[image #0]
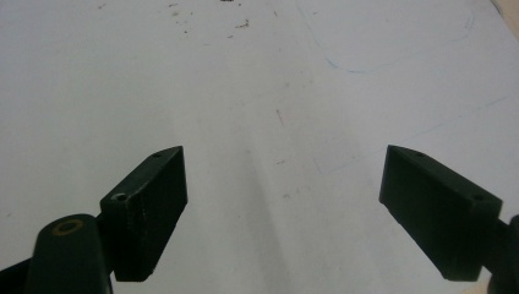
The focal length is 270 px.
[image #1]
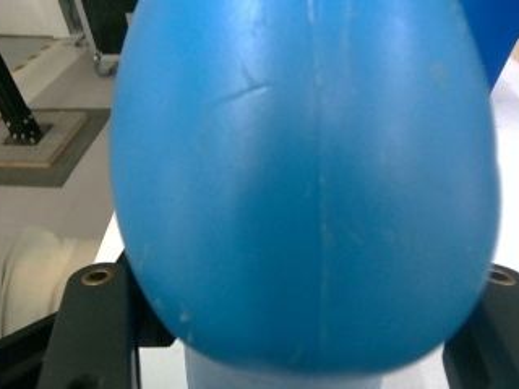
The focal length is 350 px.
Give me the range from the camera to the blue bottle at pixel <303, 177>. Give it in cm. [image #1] around 4.7 centimeters
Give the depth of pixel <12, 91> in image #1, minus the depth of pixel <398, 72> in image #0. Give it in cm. 105.8 centimeters
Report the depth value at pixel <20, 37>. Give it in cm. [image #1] around 243.8 centimeters
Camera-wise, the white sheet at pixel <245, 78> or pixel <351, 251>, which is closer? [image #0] pixel <351, 251>
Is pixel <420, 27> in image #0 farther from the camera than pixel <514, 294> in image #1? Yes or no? yes
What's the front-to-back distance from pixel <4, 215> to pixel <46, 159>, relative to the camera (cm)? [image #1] around 18.5 centimeters
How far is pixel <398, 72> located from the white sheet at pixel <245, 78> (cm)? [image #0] around 14.3 centimeters
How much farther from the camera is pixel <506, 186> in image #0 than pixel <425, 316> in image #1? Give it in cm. 17.1 centimeters
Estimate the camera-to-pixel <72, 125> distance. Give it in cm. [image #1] around 150.1 centimeters
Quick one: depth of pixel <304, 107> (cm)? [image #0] around 23.1 centimeters
